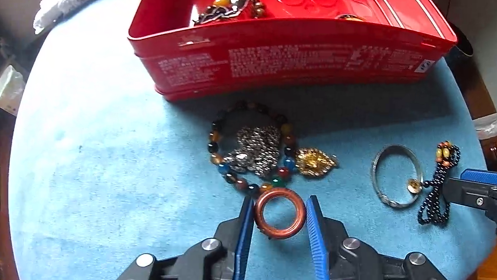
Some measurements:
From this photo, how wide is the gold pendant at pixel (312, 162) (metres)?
Somewhere near 0.019 m.
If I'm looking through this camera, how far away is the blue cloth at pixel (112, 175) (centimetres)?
Depth: 13.2 cm.
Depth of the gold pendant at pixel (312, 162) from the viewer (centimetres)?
Maybe 14.6 cm.
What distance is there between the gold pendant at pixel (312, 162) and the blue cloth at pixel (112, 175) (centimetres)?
I get 15.0 cm.
